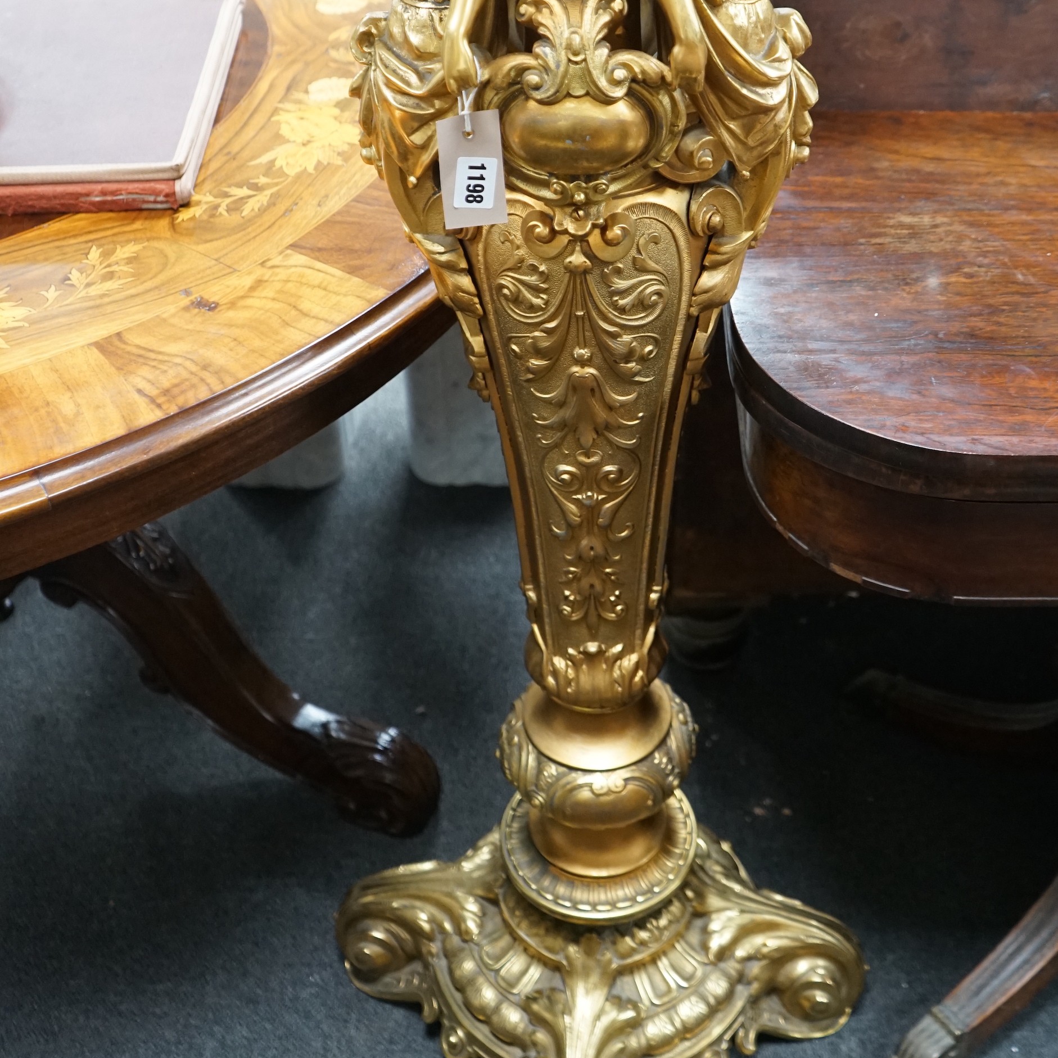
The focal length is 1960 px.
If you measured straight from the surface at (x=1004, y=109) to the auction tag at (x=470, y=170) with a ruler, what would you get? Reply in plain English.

They're about 0.65 m apart.

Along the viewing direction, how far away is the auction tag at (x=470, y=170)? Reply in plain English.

Estimated at 1.10 m.

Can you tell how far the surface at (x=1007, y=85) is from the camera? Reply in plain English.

1.60 m, roughly.

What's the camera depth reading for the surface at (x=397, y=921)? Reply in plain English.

Approximately 1.62 m.

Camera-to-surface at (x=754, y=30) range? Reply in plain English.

The camera is 1.10 m from the surface at (x=754, y=30).

